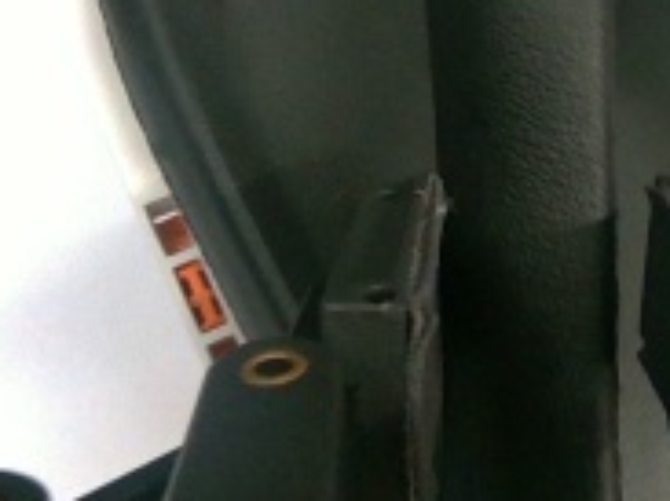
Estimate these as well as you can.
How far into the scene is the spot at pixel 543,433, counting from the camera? 0.093 metres
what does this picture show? a blurry close-up of dark grey and black parts, some with a textured surface, against a pale background on the left.
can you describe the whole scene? most of the view is filled with dark grey and black pieces, including a rounded part with a brassy ring around a hole and a blocky part with rough edges. behind them on the left is a bright white area, with a pale edge that has some orange and reddish-brown patches. the image is pretty blurry, so it's hard to tell exactly what everything is.
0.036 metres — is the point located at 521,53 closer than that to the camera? No
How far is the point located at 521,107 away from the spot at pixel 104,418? 0.252 metres
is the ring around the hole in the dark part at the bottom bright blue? no, that ring is a brassy gold colour.
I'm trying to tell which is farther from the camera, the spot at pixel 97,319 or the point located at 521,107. The spot at pixel 97,319
